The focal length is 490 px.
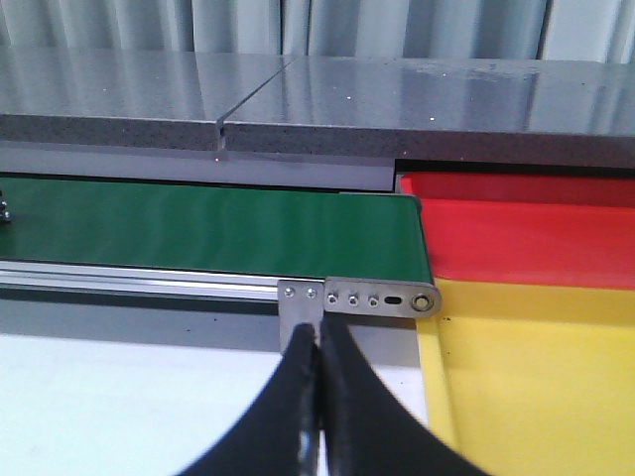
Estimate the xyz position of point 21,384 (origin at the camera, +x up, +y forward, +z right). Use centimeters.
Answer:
(-11.2, 35.1, -20.8)

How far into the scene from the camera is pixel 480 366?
0.36 metres

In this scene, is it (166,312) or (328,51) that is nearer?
(166,312)

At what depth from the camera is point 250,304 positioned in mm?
431

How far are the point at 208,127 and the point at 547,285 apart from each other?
1.399 feet

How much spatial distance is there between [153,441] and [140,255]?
13.3 cm

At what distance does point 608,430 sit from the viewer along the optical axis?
0.31m

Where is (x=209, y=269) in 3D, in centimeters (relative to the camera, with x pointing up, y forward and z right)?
(-3.1, 35.4, -7.6)

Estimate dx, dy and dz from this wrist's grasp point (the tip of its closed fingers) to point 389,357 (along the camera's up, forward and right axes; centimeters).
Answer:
(-6.7, 25.5, 5.4)

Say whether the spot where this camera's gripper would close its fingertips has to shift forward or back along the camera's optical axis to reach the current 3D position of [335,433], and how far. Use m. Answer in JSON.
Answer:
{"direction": "back", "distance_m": 0.041}

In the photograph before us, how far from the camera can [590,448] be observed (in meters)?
0.30

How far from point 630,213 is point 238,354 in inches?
19.43

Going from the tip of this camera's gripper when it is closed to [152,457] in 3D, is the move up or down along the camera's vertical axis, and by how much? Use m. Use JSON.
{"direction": "down", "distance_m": 0.107}

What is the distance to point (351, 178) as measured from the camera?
0.64 meters

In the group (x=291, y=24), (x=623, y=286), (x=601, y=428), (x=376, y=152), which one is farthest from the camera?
(x=291, y=24)

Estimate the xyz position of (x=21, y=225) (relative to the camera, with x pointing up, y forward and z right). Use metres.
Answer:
(0.001, 0.416, -0.247)

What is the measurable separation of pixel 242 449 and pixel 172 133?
1.991 feet

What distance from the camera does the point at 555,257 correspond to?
1.627ft

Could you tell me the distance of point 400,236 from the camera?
39.8cm

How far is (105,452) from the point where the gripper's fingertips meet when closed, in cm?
24.9

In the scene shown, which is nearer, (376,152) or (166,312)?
(166,312)

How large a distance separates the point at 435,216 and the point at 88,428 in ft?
1.36

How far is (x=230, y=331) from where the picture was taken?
400mm

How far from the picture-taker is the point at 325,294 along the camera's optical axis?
34.4cm

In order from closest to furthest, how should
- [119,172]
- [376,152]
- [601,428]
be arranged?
[601,428] < [376,152] < [119,172]

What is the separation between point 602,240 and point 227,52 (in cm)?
100.7
